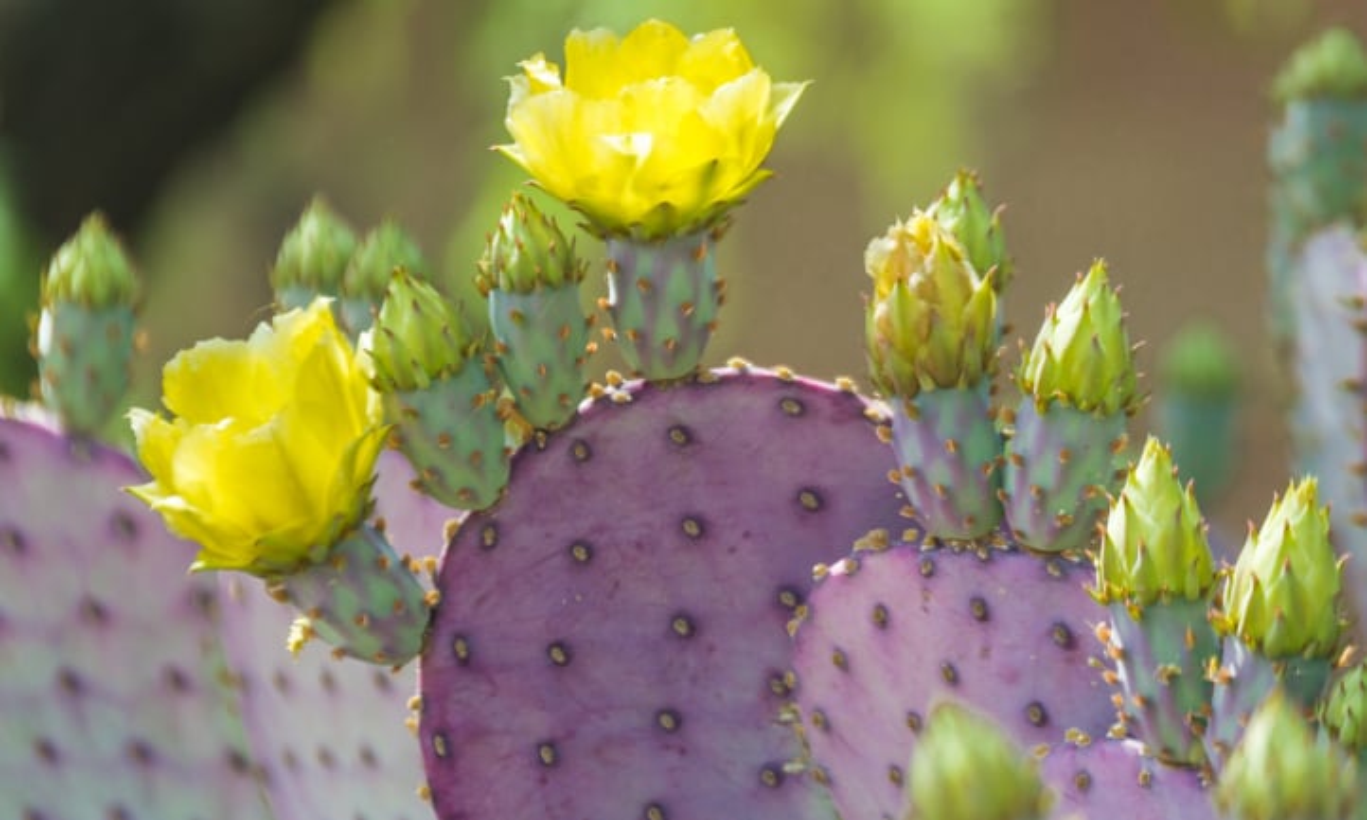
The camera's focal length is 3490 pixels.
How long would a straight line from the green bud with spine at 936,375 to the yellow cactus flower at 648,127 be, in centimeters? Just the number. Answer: 9.5
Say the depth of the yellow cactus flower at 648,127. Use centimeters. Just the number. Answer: 87.1
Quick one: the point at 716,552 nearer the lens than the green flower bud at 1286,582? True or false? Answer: false
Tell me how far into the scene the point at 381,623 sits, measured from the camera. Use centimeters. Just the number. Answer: 89.0
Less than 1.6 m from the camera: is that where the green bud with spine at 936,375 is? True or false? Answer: true
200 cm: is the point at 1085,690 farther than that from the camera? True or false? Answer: false
